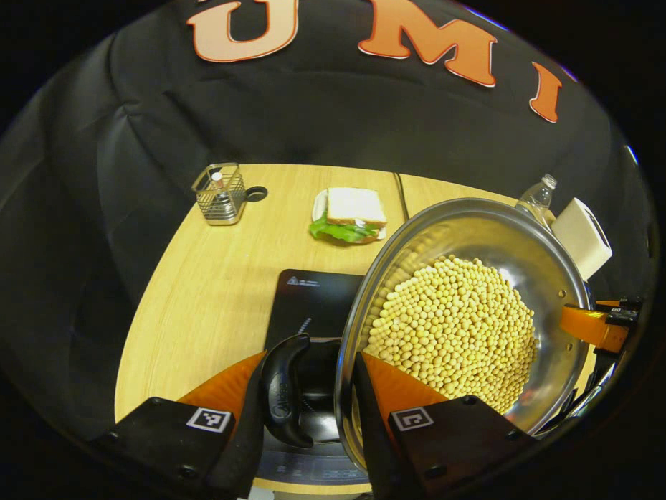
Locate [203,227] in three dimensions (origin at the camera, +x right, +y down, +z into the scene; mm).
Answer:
(-220, -44, 347)

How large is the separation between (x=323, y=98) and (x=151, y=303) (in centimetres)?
52.7

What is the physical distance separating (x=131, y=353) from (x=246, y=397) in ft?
0.923

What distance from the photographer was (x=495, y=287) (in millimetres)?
185

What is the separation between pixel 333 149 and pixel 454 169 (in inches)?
13.05

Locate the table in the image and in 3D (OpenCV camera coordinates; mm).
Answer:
(195, 294), at (-185, 69, 266)

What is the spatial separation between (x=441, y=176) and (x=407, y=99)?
0.257 meters

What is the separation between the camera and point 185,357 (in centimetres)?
21.1

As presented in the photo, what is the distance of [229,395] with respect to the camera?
2.98 inches

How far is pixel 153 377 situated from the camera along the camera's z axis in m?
0.181

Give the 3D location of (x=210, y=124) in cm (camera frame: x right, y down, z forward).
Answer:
(-28.1, -34.3, 41.1)

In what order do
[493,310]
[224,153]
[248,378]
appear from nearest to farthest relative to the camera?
[248,378]
[493,310]
[224,153]

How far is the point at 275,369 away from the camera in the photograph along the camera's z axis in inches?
4.02

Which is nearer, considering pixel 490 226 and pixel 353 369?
pixel 353 369

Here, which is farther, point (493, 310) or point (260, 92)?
point (260, 92)

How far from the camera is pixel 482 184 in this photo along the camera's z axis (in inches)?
21.32

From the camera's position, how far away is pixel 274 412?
0.082 m

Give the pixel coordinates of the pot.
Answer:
(467,308)

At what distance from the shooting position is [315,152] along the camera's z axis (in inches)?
19.84
